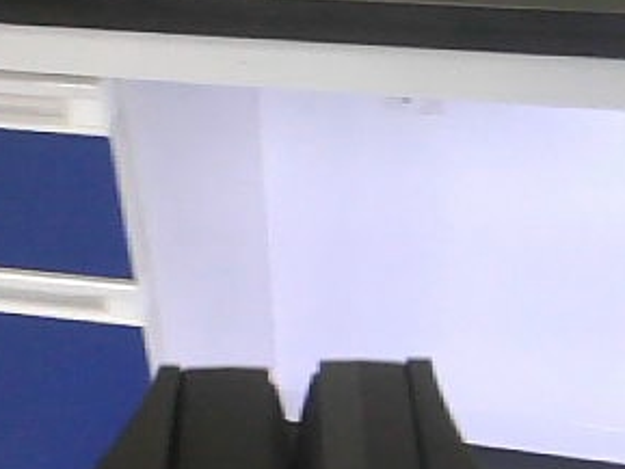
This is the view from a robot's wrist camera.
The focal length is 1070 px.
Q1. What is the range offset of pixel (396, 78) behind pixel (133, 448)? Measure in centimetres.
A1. 40.8 centimetres

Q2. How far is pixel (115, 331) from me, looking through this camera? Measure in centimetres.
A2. 69.2 centimetres

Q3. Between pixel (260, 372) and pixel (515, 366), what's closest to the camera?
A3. pixel (260, 372)

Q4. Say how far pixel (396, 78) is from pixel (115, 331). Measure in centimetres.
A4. 28.3 centimetres

